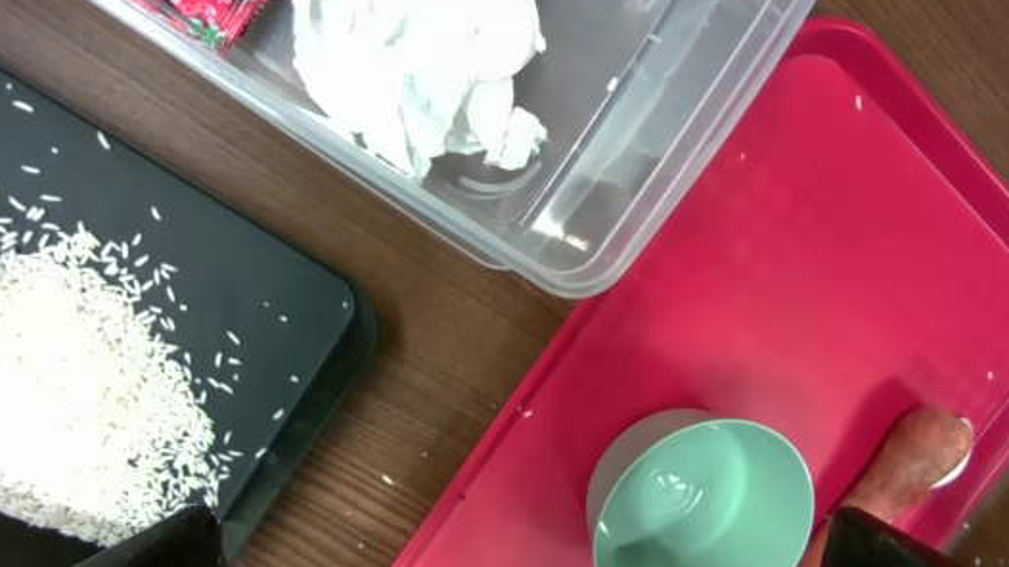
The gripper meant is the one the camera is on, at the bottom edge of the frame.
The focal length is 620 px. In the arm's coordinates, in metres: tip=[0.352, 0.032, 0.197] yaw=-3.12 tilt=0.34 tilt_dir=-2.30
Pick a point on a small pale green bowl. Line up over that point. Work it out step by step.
Small pale green bowl: pixel (703, 497)
Where the gripper would land: (422, 299)
Gap right in the picture: about 0.153 m
Gap up in the picture: about -0.117 m
Picture right, in the arm's axes = (cos(yaw), sin(yaw)) = (cos(-3.12), sin(-3.12)) = (-1.000, -0.022)
Picture up, in the arm's axes = (-sin(yaw), cos(yaw)) = (0.022, -1.000)
Move = gap right * picture right + gap up * picture up = 0.153 * (-1.000, -0.022) + (-0.117) * (0.022, -1.000) = (-0.156, 0.114) m
Goal = tip + move = (0.352, 0.032) + (-0.156, 0.114) = (0.196, 0.146) m
Length of the move = sqrt((-0.156)^2 + 0.114^2) = 0.193 m
Lined up already (within 0.02 m)? 0.193 >= 0.02, so no
